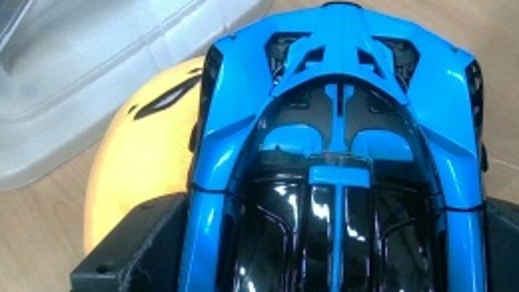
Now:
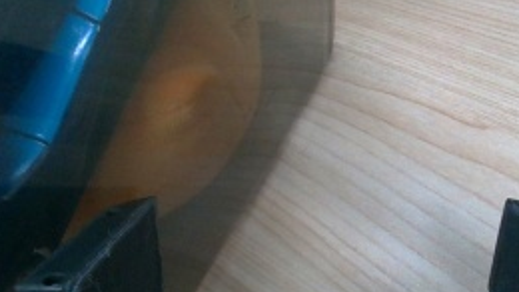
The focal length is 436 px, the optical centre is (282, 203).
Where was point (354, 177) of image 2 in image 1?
out of view
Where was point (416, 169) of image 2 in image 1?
out of view
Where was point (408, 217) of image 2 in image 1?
out of view
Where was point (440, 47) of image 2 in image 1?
hidden
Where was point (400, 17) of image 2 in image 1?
hidden
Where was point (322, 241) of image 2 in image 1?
out of view
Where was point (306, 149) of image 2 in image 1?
out of view
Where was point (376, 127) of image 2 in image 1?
hidden
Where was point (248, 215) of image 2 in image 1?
out of view
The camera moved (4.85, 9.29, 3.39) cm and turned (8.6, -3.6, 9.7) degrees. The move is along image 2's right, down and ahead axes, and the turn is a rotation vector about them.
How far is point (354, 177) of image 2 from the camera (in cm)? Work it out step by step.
Match in image 1: out of view, so can't triangulate
Depth by eye ≈ 16.2 cm
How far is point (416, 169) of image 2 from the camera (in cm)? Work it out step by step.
Match in image 1: out of view, so can't triangulate
Depth by eye ≈ 15.9 cm
